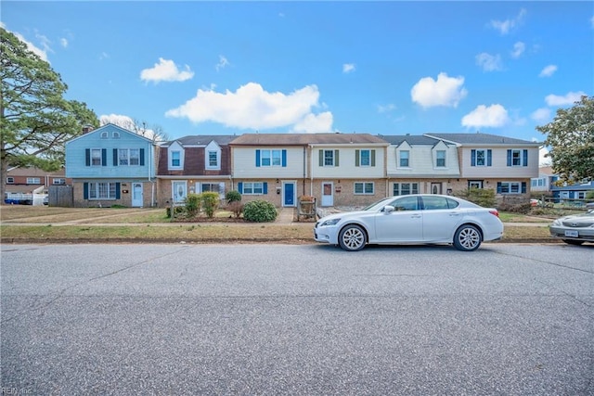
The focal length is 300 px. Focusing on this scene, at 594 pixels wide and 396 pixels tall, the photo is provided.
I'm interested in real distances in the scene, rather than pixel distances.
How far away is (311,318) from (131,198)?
84.0 feet

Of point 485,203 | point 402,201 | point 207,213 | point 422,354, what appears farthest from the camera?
point 485,203

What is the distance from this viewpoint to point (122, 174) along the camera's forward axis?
24562 millimetres

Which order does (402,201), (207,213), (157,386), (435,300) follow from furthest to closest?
(207,213) → (402,201) → (435,300) → (157,386)

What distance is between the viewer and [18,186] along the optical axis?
165 ft

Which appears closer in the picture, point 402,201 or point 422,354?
point 422,354

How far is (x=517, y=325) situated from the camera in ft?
10.9

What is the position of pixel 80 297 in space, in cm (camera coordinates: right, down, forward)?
(-307, 141, 422)

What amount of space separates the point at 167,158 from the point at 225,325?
24615mm

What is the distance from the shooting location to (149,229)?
1090cm

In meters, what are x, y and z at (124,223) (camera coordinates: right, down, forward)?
(-7.64, 1.11, 13.20)

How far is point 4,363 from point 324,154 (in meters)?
22.6

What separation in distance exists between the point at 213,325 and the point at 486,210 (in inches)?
300

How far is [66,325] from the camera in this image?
331cm

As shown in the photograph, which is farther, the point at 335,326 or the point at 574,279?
the point at 574,279

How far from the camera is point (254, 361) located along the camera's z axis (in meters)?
2.63

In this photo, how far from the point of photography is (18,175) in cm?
5056

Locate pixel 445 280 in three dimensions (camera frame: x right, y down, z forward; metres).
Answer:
(2.49, 1.39, 5.02)

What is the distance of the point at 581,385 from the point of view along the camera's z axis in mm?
2277

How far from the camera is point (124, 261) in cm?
648

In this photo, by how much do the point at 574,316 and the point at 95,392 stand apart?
4.95 metres

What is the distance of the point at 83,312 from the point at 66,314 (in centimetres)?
18

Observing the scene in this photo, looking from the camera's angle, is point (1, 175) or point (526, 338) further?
point (1, 175)
